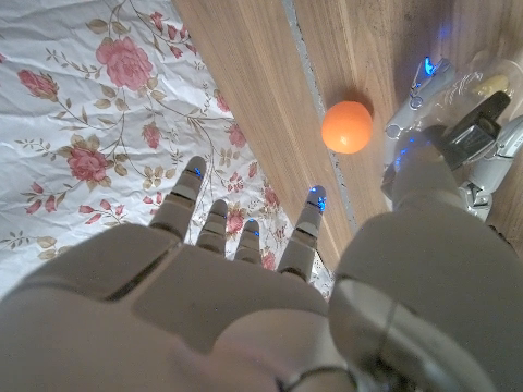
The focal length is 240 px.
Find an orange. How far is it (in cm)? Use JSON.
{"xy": [347, 126], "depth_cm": 34.8}
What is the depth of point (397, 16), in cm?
27.0
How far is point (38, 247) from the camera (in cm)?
38.6
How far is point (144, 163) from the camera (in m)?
0.474
